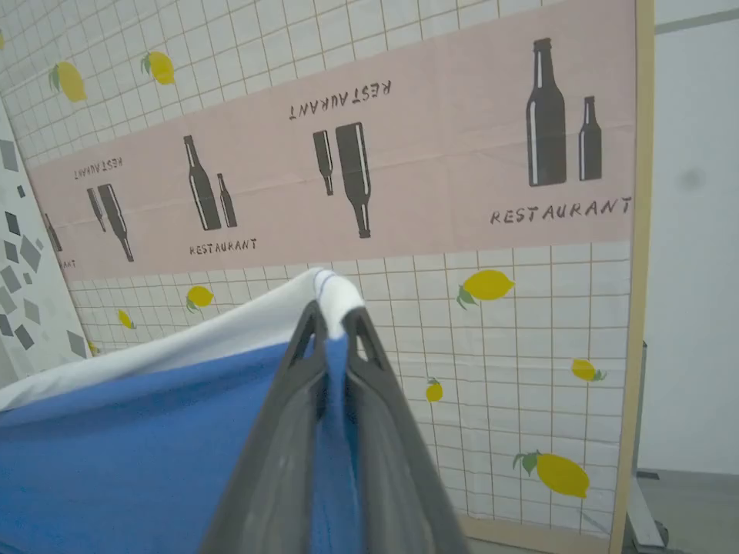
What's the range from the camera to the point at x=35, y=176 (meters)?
0.850
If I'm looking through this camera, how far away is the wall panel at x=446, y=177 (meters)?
0.586
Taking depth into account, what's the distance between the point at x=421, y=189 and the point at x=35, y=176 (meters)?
0.959
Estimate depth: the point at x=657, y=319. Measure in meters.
0.728
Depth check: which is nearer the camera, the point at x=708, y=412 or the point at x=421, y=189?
point at x=421, y=189
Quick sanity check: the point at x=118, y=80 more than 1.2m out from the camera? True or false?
false
